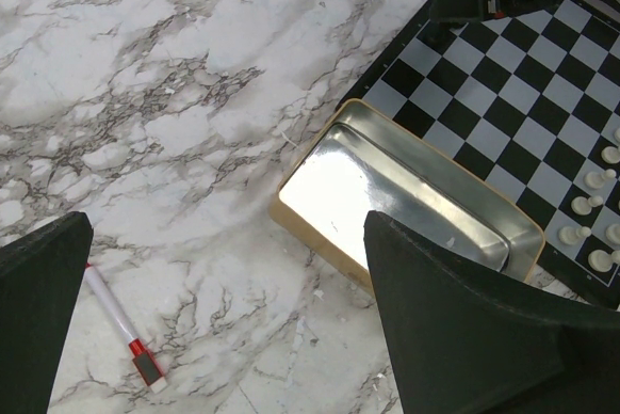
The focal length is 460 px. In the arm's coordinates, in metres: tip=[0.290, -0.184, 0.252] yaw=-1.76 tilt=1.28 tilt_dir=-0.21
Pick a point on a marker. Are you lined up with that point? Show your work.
Marker: pixel (145, 361)
Where the gripper would land, going straight down: (218, 307)
Error right in the image ≈ -0.052 m
Error up in the image ≈ -0.040 m
Image right, in the arm's axes = (cos(yaw), sin(yaw)) = (cos(-1.76), sin(-1.76)) = (-0.188, -0.982)
Image up, in the arm's axes = (-sin(yaw), cos(yaw)) = (0.982, -0.188)
Move = error right · image right + error up · image up = -0.052 · (-0.188, -0.982) + (-0.040) · (0.982, -0.188) = (-0.030, 0.059) m
New position = tip + move = (0.290, -0.184) + (-0.030, 0.059) = (0.260, -0.125) m
Length of the move = √((-0.030)² + 0.059²) = 0.066 m
Lined up (within 0.02 m)? 0.066 ≥ 0.02, so no
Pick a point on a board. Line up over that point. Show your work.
Board: pixel (511, 89)
Where the gripper would land, going straight down: (218, 307)
Error right in the image ≈ 0.278 m
Error up in the image ≈ 0.196 m
Image right, in the arm's axes = (cos(yaw), sin(yaw)) = (cos(-1.76), sin(-1.76)) = (-0.188, -0.982)
Image up, in the arm's axes = (-sin(yaw), cos(yaw)) = (0.982, -0.188)
Move = error right · image right + error up · image up = 0.278 · (-0.188, -0.982) + 0.196 · (0.982, -0.188) = (0.140, -0.310) m
New position = tip + move = (0.290, -0.184) + (0.140, -0.310) = (0.430, -0.494) m
Length of the move = √(0.140² + (-0.310)²) = 0.340 m
Lined up before the move (within 0.02 m)? 0.340 ≥ 0.02, so no
